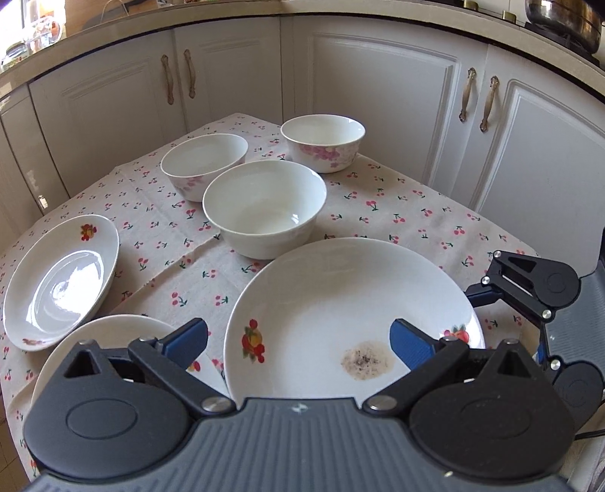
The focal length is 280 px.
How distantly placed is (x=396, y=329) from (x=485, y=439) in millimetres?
98

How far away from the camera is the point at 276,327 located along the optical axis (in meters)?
0.205

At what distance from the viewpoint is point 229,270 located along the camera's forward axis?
0.253 meters

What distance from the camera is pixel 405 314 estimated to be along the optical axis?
21.1cm

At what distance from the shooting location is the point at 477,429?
1.58 inches

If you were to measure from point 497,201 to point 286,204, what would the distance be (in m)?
0.596

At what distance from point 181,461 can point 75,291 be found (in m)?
0.295

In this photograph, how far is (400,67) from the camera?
565mm

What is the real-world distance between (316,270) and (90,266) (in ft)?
0.826

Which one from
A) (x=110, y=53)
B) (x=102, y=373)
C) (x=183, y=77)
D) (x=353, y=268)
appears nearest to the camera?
(x=102, y=373)

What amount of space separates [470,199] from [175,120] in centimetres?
81.7

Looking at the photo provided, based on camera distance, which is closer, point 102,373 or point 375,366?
point 102,373

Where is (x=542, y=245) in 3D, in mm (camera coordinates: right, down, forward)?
(627, -22, 527)

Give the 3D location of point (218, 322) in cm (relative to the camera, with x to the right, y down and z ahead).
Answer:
(-6.5, 5.4, 21.5)

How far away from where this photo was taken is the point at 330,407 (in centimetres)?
5.5

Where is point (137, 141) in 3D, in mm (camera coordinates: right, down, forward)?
(-417, -289, 599)

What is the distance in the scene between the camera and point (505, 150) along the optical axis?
0.493 metres

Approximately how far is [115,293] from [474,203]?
0.778 m

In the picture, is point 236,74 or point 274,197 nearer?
point 274,197

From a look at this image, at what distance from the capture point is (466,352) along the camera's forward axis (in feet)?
0.280

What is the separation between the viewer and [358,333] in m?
0.204

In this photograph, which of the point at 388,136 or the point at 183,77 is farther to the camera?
the point at 388,136

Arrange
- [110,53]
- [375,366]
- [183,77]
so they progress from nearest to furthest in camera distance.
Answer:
1. [375,366]
2. [110,53]
3. [183,77]
